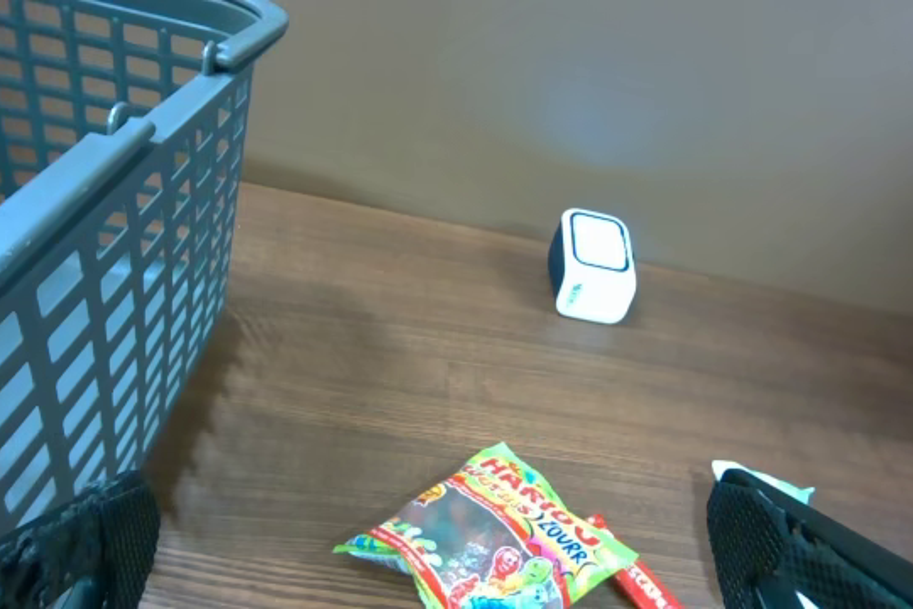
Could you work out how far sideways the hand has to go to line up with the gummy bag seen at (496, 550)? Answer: Right 3.8 centimeters.
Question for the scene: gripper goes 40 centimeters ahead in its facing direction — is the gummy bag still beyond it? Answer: No.
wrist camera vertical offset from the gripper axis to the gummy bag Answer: Down 22.9 centimeters.
